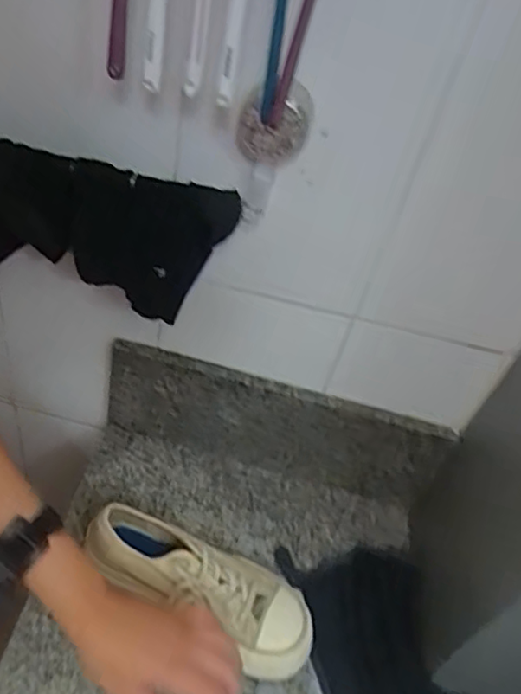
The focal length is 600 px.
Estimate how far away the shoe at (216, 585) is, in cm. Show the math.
Edges: (98, 512), (308, 659)
Physical size parallel to the image plane ≈ 27.2 cm
Size in pixels = √((308 - 98)² + (659 - 512)²) = 256 px
Depth = focal length · physical size / size in pixels = 600 · 27.2 / 256 = 63.8 cm
